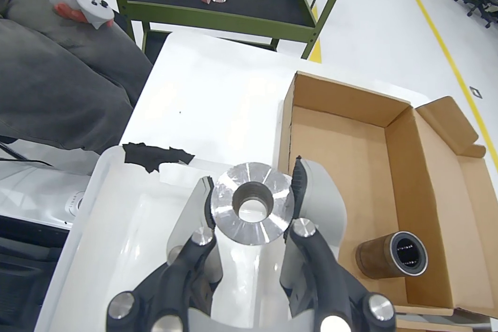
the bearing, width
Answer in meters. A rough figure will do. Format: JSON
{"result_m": 0.05}
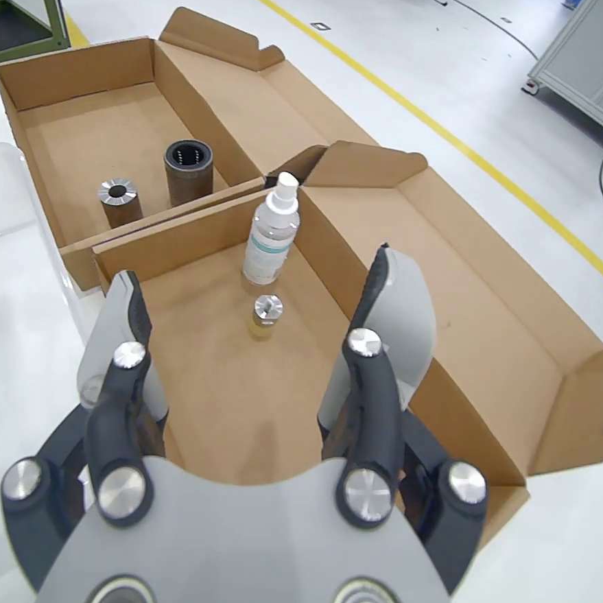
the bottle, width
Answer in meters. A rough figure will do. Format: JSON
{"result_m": 0.04}
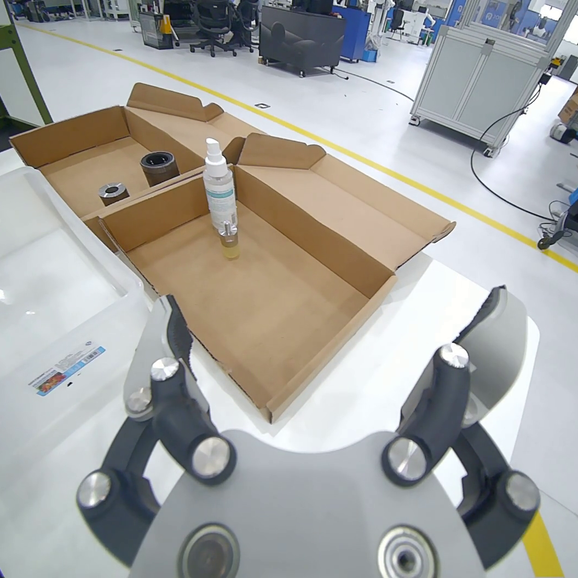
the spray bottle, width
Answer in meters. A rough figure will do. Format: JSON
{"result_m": 0.04}
